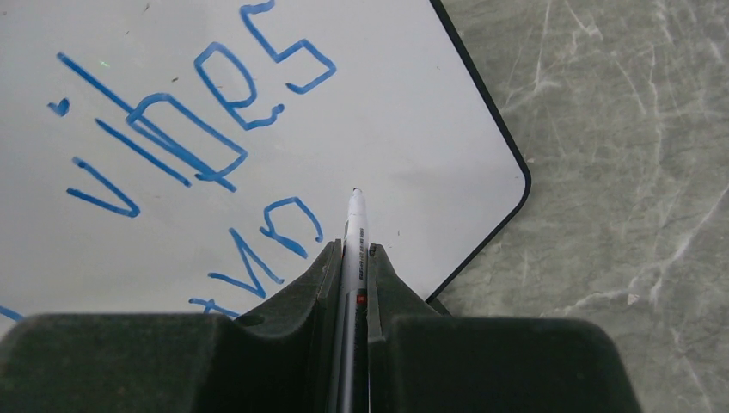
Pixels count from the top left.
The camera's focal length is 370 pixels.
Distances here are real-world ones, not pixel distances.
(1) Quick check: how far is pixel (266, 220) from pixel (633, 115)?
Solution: 32.0 cm
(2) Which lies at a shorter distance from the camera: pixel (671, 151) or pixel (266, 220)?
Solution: pixel (266, 220)
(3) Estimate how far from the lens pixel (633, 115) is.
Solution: 32.1 cm
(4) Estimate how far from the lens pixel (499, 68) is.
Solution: 35.7 cm
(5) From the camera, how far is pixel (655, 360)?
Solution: 27.5 cm
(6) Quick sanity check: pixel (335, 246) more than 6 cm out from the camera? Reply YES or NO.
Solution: YES
